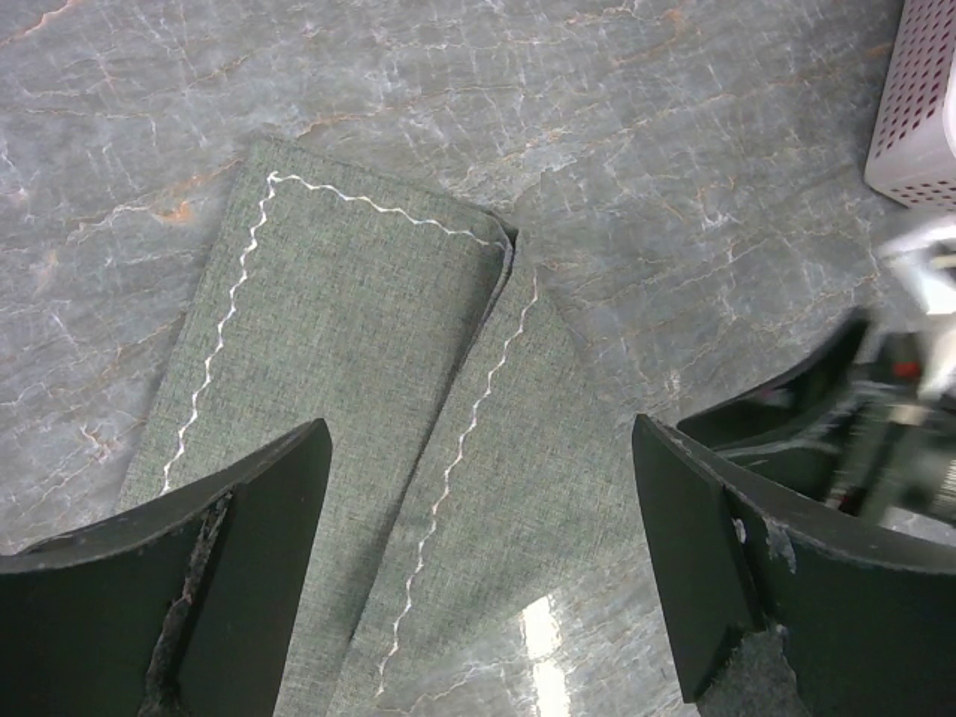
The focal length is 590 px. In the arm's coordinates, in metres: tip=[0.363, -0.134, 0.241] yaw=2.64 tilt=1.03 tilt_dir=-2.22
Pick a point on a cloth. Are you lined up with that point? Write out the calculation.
Cloth: pixel (366, 302)
Spot straight below the gripper: (399, 439)
Gap right in the image ≈ -0.022 m
Gap up in the image ≈ 0.086 m
Image right, in the arm's axes = (cos(yaw), sin(yaw)) = (cos(2.64), sin(2.64)) = (-0.877, 0.481)
Image up, in the arm's axes = (-sin(yaw), cos(yaw)) = (-0.481, -0.877)
Move = gap right × image right + gap up × image up = -0.022 × (-0.877, 0.481) + 0.086 × (-0.481, -0.877) = (-0.022, -0.086) m
Goal = tip + move = (0.363, -0.134) + (-0.022, -0.086) = (0.341, -0.220) m
Length of the move = √((-0.022)² + (-0.086)²) = 0.089 m
Lined up (within 0.02 m)? 0.089 ≥ 0.02, so no
